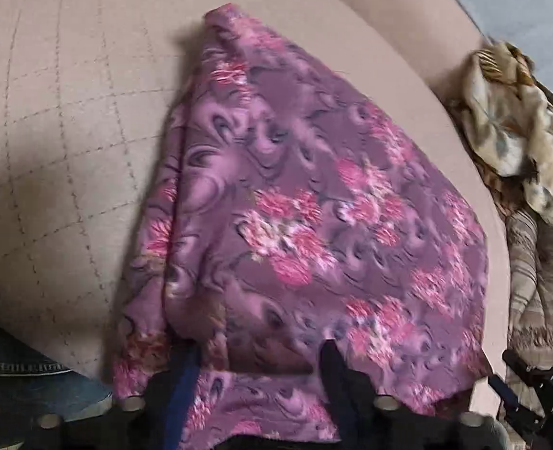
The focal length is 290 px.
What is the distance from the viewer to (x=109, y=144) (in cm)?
16.0

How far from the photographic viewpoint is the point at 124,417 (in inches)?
2.37

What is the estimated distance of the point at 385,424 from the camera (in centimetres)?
6.5

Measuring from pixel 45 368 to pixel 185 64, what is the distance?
9.68 inches

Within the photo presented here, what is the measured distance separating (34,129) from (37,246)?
79mm

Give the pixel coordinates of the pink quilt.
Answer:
(326, 219)

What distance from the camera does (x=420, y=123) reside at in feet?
1.521

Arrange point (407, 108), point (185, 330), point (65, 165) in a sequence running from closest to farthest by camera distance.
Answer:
point (185, 330) < point (65, 165) < point (407, 108)

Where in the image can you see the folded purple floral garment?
(301, 235)

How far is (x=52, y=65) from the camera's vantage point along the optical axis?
147 mm

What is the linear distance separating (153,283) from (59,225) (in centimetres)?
7.0

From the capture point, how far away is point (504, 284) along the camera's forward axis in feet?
1.790

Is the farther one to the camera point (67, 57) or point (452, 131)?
point (452, 131)

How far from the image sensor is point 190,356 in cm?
9.7

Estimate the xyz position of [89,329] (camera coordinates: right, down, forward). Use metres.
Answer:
(-0.096, 0.050, 0.121)

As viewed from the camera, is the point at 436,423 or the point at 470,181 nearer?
the point at 436,423

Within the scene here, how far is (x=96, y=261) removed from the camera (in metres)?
0.136

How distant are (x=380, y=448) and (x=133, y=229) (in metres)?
0.157

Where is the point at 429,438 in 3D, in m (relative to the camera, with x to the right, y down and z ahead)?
(0.044, 0.056, 0.057)
